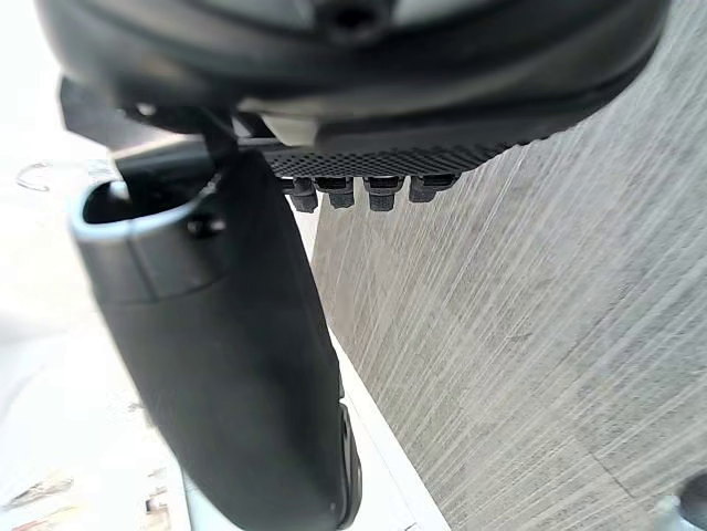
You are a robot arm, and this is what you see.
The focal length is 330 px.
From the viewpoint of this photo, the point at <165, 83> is 0.050 m away.
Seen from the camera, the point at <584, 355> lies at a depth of 0.669 m.
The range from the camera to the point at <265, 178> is 0.062 m.
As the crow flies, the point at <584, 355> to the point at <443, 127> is 0.779 m.
